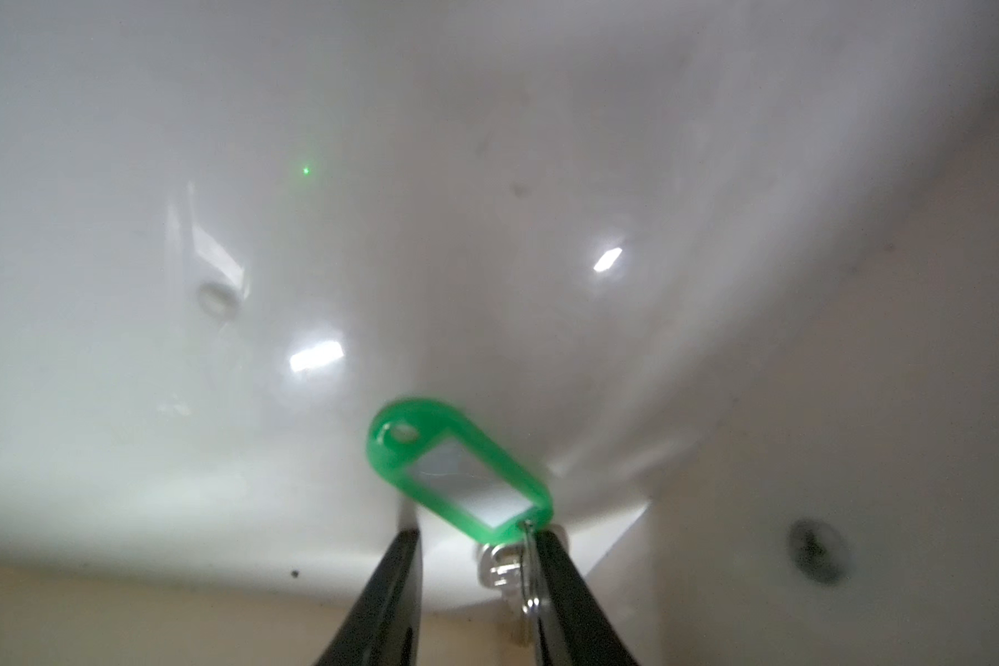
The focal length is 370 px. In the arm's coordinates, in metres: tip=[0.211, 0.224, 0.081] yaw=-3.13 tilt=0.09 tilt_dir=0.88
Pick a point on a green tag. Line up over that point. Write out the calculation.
Green tag: at (481, 507)
Spot straight below the gripper: (487, 548)
Gap right in the picture ≈ -0.001 m
Gap up in the picture ≈ 0.015 m
Picture right, in the arm's axes = (cos(yaw), sin(yaw)) = (cos(-3.13), sin(-3.13)) = (-1.000, -0.012)
Picture up, in the arm's axes = (-sin(yaw), cos(yaw)) = (0.012, -1.000)
Move = gap right × picture right + gap up × picture up = -0.001 × (-1.000, -0.012) + 0.015 × (0.012, -1.000) = (0.001, -0.015) m
Goal = tip + move = (0.211, 0.224) + (0.001, -0.015) = (0.212, 0.209) m
Distance to move = √(0.001² + (-0.015)²) = 0.015 m
Lined up to begin with (within 0.02 m)? 0.015 < 0.02, so yes
